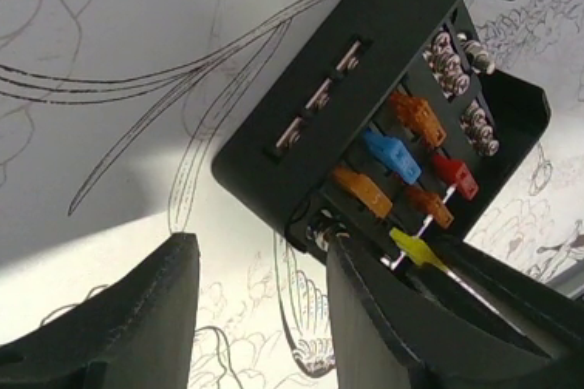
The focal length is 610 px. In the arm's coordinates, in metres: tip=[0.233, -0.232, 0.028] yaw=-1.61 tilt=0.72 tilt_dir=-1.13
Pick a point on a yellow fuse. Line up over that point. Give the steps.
Yellow fuse: pixel (414, 252)
Going straight down, the gripper lands at: (191, 202)
Offset right in the image ≈ 0.051 m
Offset up in the image ≈ -0.019 m
Image right, in the arm's axes = (cos(yaw), sin(yaw)) = (cos(-1.61), sin(-1.61)) = (-0.039, -0.999)
Image up, in the arm's axes = (-sin(yaw), cos(yaw)) = (0.999, -0.039)
Move = offset right × image right + offset up × image up = 0.051 × (-0.039, -0.999) + (-0.019) × (0.999, -0.039) = (-0.021, -0.050) m
Goal = tip + move = (0.233, -0.232) + (-0.021, -0.050) = (0.212, -0.282) m
Distance to move = √((-0.021)² + (-0.050)²) = 0.054 m
Already lined up (within 0.02 m)? 0.054 ≥ 0.02, so no
